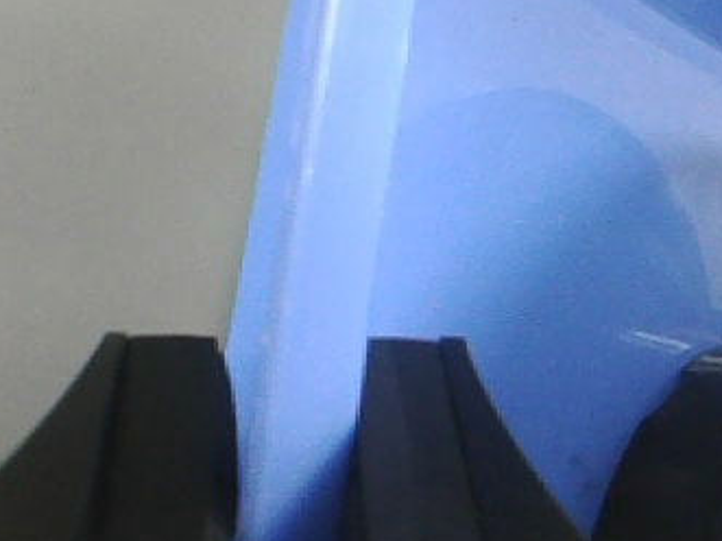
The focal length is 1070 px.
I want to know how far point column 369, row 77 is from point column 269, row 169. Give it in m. 0.016 m
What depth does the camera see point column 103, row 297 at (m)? 1.256 m
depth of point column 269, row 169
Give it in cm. 12.5 cm
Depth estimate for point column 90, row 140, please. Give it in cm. 111.8 cm
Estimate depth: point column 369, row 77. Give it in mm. 122 mm
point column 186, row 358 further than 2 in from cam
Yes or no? Yes
